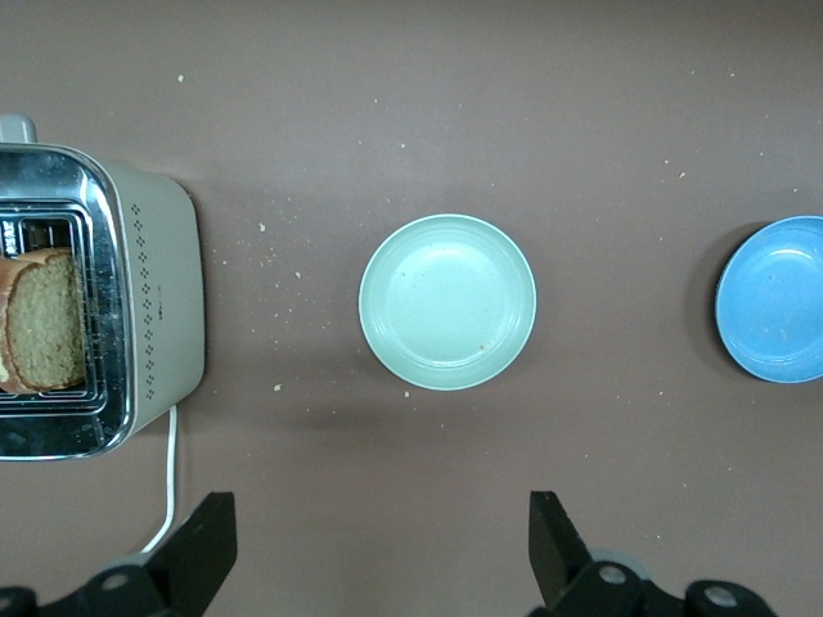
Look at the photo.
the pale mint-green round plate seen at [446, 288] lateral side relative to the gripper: right
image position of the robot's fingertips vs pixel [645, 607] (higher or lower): higher
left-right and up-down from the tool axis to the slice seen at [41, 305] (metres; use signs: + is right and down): -0.27, -0.05
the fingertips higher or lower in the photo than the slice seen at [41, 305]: lower
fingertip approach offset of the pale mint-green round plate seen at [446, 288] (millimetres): 416
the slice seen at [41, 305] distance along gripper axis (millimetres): 204
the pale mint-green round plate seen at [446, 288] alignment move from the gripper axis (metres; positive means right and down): 0.05, -0.05
